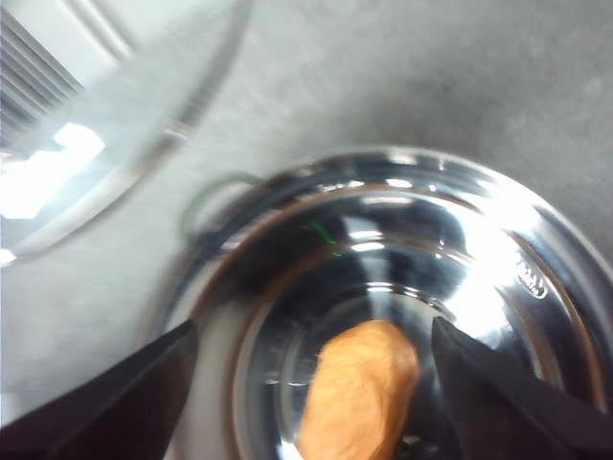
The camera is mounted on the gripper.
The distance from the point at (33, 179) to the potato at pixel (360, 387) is 0.476 m.
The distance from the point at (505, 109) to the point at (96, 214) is 0.420 m.
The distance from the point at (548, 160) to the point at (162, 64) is 0.448 m.
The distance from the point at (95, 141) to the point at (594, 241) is 0.514 m.
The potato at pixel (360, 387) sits 0.225 m from the camera.
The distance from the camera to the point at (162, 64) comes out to 0.541 m.
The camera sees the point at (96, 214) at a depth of 0.463 m.
